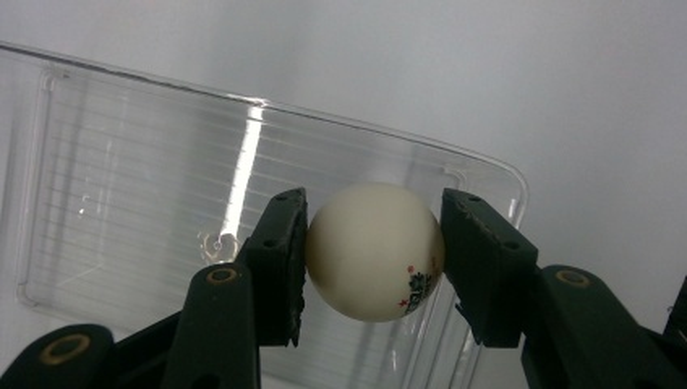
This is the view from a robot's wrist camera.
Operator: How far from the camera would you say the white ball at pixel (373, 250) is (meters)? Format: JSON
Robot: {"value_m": 0.076}
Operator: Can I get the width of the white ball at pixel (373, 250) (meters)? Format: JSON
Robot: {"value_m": 0.033}
